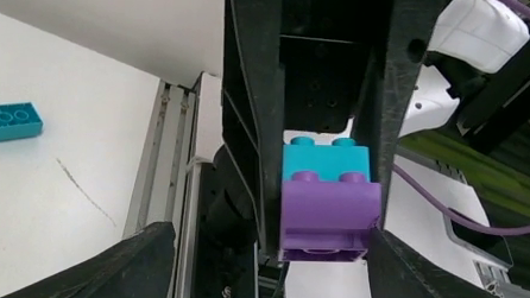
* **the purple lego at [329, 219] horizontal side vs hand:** Right
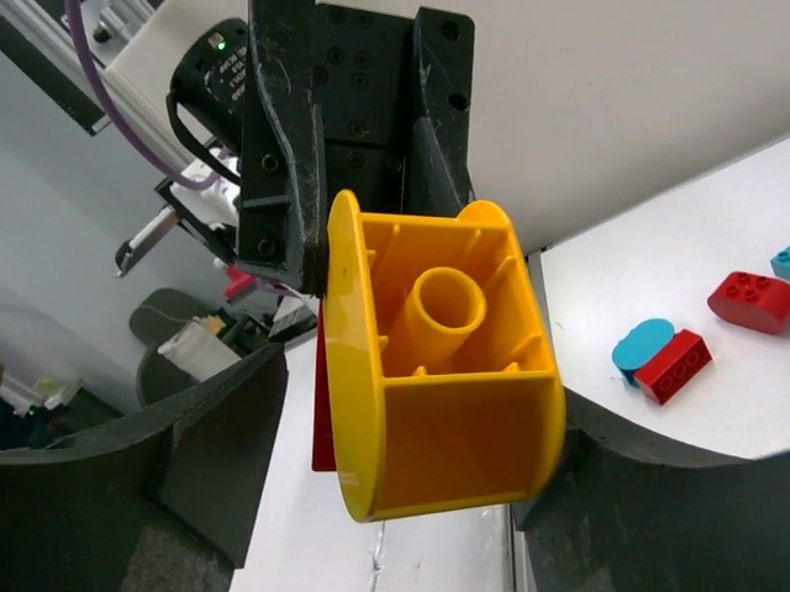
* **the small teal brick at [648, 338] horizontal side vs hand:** Right
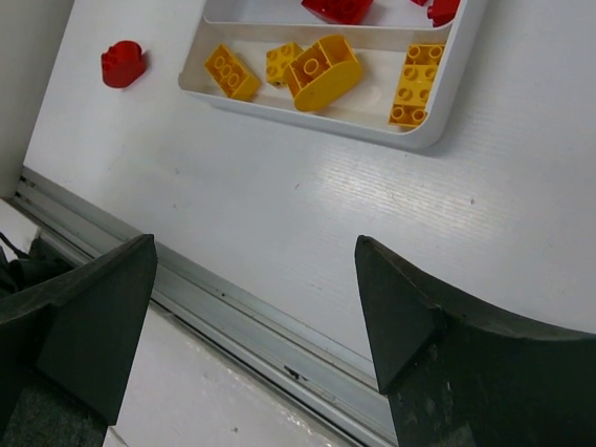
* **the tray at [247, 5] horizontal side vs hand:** Left
